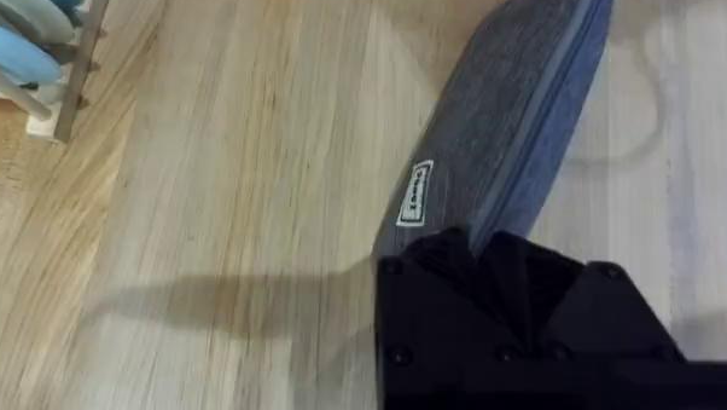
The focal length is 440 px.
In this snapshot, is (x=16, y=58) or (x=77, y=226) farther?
(x=77, y=226)

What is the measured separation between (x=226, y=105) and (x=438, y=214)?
15.5 cm

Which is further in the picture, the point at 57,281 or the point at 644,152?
the point at 644,152

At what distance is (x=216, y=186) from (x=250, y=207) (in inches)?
0.96

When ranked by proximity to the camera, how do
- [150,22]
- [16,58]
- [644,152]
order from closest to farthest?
[16,58], [150,22], [644,152]

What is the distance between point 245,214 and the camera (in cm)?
27.0

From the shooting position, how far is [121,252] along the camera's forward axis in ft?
0.839

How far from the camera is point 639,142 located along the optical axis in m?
0.319

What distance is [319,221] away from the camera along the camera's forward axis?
275mm

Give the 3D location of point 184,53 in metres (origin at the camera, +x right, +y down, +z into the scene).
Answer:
(-0.117, -0.098, 0.288)

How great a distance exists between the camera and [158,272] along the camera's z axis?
25.6 cm

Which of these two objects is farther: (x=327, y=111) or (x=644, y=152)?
(x=644, y=152)

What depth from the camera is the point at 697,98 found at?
0.335 meters

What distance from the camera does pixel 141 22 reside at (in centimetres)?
28.9

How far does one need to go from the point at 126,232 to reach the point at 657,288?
1.123ft

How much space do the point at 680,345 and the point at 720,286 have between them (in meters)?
0.054

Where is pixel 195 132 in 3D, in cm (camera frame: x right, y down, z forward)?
(-10.6, -4.6, 27.7)

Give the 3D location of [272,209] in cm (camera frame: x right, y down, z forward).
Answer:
(-5.6, 0.3, 27.3)

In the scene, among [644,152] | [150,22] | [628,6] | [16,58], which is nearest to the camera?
[16,58]

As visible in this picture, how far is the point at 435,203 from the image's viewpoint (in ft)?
0.756

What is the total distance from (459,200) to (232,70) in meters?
0.174

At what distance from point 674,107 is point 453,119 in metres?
0.199

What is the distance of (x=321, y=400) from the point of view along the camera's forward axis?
9.95 inches
